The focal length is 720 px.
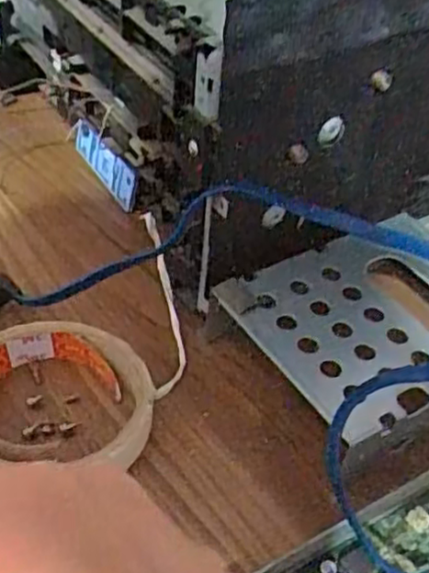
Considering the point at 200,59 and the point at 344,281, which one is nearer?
the point at 200,59

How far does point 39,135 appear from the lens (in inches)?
19.54

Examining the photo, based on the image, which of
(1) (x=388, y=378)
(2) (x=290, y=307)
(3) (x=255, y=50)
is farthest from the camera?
(2) (x=290, y=307)

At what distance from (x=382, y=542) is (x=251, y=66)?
7.90 inches

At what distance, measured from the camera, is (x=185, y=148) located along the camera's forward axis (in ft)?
1.059

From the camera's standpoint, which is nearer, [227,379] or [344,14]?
[344,14]

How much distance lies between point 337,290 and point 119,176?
6.53 inches

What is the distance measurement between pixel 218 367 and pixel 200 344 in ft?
0.057

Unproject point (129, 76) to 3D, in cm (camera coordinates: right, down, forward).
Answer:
(-4.3, -10.5, 37.1)

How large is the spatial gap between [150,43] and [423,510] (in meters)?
0.248

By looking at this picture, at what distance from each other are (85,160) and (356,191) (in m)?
0.185

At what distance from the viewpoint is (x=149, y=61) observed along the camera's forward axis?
1.172ft

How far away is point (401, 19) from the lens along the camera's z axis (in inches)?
12.95

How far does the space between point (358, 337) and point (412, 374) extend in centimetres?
6.0

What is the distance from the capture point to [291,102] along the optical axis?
321 millimetres

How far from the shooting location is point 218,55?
0.287m

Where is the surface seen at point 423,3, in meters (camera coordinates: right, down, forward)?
(0.092, -0.125, 0.327)

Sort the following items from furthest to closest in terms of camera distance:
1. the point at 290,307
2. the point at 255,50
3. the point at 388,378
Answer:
1. the point at 290,307
2. the point at 255,50
3. the point at 388,378

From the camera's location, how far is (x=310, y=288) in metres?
0.351

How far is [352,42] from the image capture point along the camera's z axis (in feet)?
1.059

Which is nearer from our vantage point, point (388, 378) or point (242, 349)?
point (388, 378)

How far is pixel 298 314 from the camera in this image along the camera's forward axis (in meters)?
0.339

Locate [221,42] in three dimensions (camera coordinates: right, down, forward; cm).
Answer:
(0.3, -9.3, 28.4)
